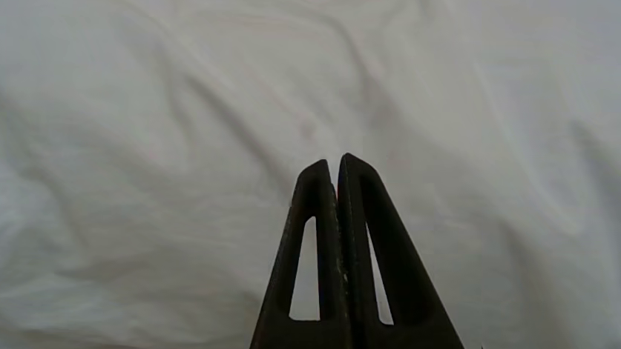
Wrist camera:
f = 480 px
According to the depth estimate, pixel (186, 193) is 0.298 meters from the camera.
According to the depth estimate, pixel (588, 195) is 0.300 meters from the camera.
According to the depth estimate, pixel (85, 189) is 0.307 meters from the camera.
